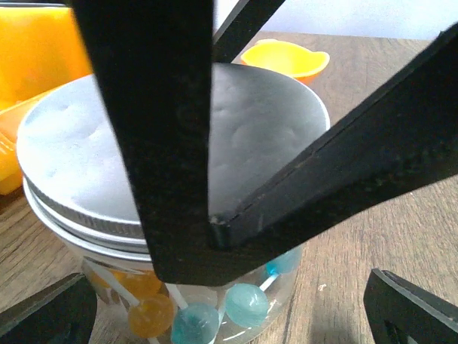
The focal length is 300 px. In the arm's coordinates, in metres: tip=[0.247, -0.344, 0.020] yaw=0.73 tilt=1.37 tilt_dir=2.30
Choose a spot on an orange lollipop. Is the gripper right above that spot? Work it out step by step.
Orange lollipop: at (150, 318)
Going straight down, the gripper lands at: (229, 291)
Offset right in the image ~ -0.023 m
Offset up in the image ~ -0.012 m
Image right, in the arm's axes = (cos(yaw), sin(yaw)) = (cos(0.73), sin(0.73)) = (0.745, 0.667)
Image up, in the arm's axes = (-sin(yaw), cos(yaw)) = (-0.667, 0.745)
Move = offset right * image right + offset up * image up = -0.023 * (0.745, 0.667) + (-0.012) * (-0.667, 0.745) = (-0.009, -0.024) m
Target = tip + move = (0.247, -0.344) + (-0.009, -0.024) = (0.238, -0.368) m
Distance to move = sqrt((-0.009)**2 + (-0.024)**2) = 0.026 m
Lined up (within 0.02 m)? 0.026 >= 0.02, so no
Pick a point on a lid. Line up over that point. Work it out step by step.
Lid: at (267, 116)
Going straight down, the gripper lands at: (229, 291)
Offset right in the image ~ 0.009 m
Offset up in the image ~ 0.022 m
Image right, in the arm's axes = (cos(yaw), sin(yaw)) = (cos(0.73), sin(0.73)) = (0.745, 0.667)
Image up, in the arm's axes = (-sin(yaw), cos(yaw)) = (-0.667, 0.745)
Move = offset right * image right + offset up * image up = 0.009 * (0.745, 0.667) + 0.022 * (-0.667, 0.745) = (-0.008, 0.022) m
Target = tip + move = (0.247, -0.344) + (-0.008, 0.022) = (0.239, -0.322) m
Distance to move = sqrt((-0.008)**2 + 0.022**2) = 0.023 m
Lined up before the move (within 0.02 m)? 0.023 >= 0.02, so no
